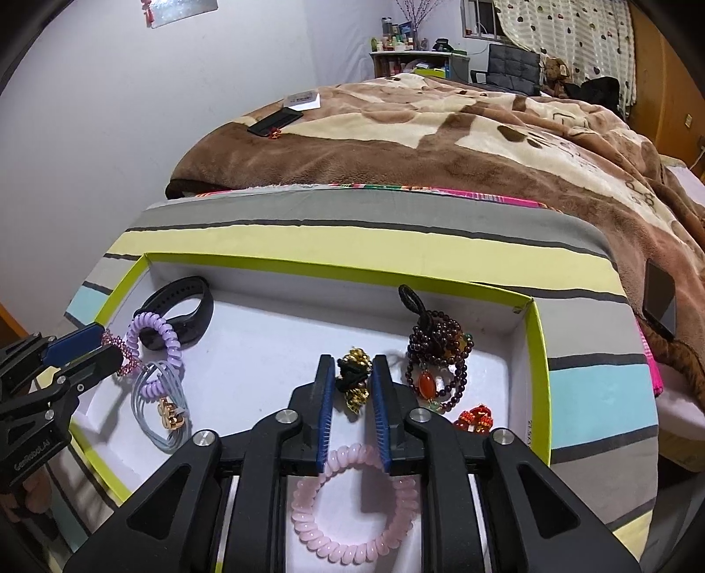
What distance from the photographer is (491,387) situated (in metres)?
0.115

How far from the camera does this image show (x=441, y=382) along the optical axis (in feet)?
0.368

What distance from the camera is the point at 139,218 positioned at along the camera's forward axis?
0.997 ft

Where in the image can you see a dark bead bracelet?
(440, 352)

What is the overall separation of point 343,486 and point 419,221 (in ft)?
0.597

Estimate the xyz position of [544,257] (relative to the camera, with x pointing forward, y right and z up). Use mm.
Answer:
(163, 145, 29)

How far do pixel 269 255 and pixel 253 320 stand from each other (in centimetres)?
5.9

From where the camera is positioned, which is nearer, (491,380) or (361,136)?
(491,380)

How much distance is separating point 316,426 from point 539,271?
0.574ft

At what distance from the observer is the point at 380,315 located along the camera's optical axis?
143 millimetres

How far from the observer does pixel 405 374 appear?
12.5 centimetres

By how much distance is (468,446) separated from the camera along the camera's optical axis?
0.210 ft

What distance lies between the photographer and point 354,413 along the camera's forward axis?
117 millimetres

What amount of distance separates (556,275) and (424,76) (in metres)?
1.442

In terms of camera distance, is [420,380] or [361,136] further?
[361,136]

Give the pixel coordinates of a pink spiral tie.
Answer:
(352, 506)

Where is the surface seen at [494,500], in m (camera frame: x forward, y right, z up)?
(0.046, 0.036, -0.051)

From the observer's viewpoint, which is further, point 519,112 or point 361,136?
point 519,112

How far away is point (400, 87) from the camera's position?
858 mm

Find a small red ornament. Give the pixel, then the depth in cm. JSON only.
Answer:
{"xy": [476, 418], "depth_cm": 10.3}
